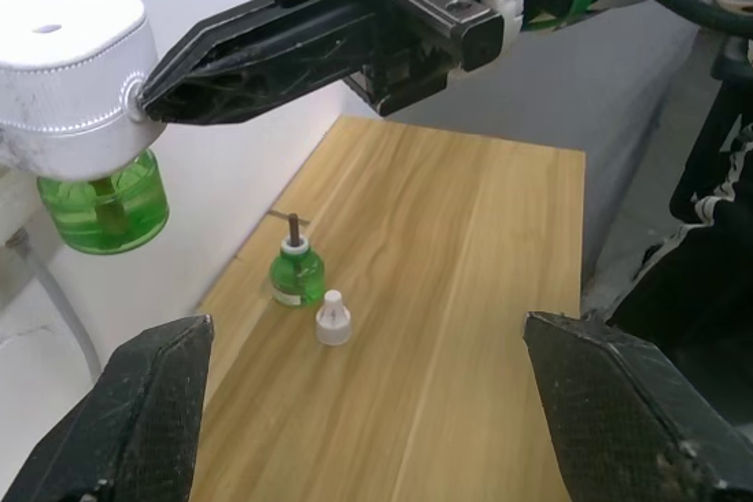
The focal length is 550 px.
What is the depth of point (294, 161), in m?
0.58
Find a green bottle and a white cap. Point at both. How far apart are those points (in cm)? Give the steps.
Green bottle: at (296, 269), depth ≈ 42.7 cm
White cap: at (333, 317), depth ≈ 40.4 cm
Difference across the image ≈ 4.6 cm
Depth difference = 42.7 - 40.4 = 2.3 cm
Straight-line distance = √(difference across the image² + depth difference²) = √(4.6² + 2.3²) = 5.1 cm
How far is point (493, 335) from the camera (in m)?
0.41
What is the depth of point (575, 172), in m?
0.60
